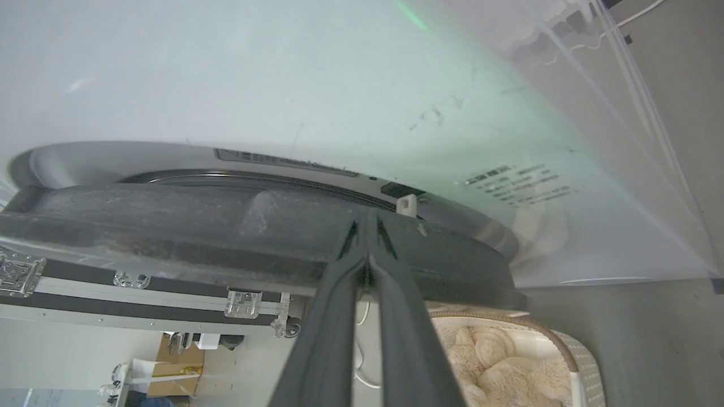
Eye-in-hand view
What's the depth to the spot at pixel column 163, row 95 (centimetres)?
Roughly 8.2 centimetres from the viewpoint.
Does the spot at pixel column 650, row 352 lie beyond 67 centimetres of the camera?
No.
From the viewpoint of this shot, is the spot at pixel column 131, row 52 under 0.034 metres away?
No.
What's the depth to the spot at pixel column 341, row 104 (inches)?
I'd estimate 3.2 inches.
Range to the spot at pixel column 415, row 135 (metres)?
0.092 metres.
